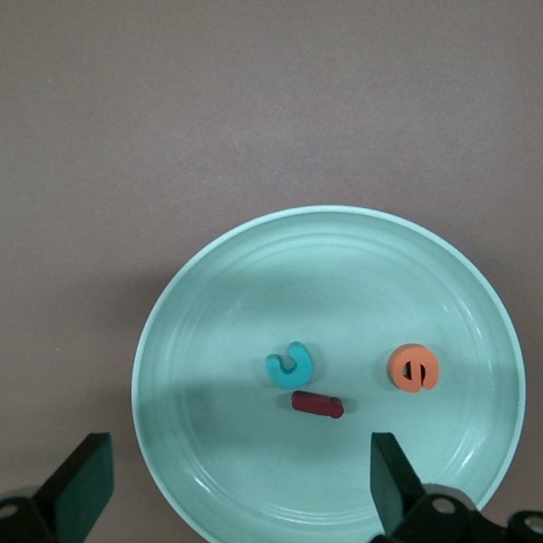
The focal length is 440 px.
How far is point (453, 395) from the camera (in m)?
0.238
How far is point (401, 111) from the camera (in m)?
0.227
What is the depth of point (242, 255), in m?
0.225
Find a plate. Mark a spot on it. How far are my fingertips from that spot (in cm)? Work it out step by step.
Where the fingertips would meet: pixel (243, 442), depth ≈ 16.4 cm
Plate: pixel (355, 283), depth ≈ 23.4 cm
Forward = object depth - fingertip depth = 23.4 - 16.4 = 7.0 cm
Right of the fingertips ≈ 5.6 cm
Down from the fingertips ≈ -5.9 cm
Distance = √(forward² + right² + down²) = √(7.0² + 5.6² + (-5.9)²) = 10.7 cm
